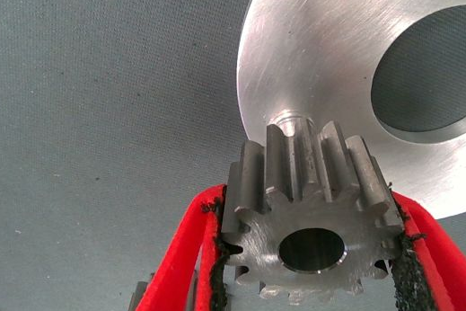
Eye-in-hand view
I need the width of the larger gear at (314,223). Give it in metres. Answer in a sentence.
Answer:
The larger gear at (314,223) is approximately 0.037 m in width.
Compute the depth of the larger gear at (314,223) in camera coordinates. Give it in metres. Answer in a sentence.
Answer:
The z-distance from the camera to the larger gear at (314,223) is 0.075 m.
